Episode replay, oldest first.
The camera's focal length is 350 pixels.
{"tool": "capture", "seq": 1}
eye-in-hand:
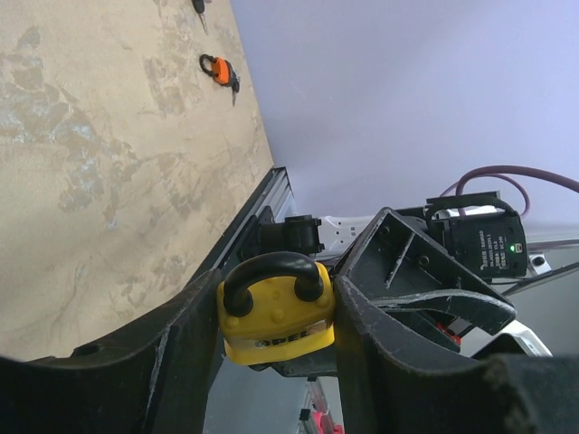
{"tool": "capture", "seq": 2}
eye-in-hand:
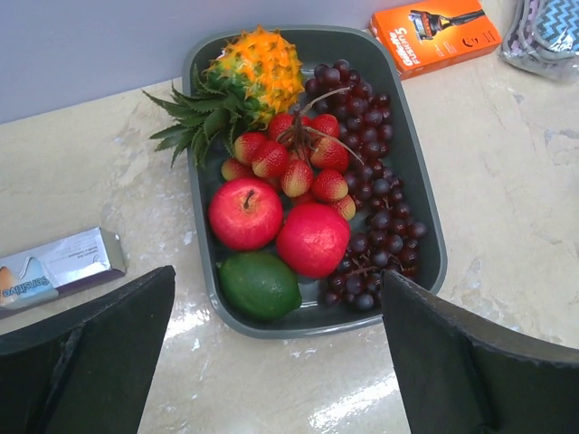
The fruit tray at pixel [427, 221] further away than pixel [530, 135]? no
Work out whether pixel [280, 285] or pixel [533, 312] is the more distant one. Pixel [533, 312] is deeper.
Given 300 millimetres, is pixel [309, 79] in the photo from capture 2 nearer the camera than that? no
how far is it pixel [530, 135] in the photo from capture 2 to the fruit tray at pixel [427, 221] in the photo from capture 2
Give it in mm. Around 264 millimetres.
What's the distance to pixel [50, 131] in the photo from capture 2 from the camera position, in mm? Roughly 415 millimetres from the viewpoint.
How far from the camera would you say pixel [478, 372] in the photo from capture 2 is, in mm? Close to 72 millimetres.
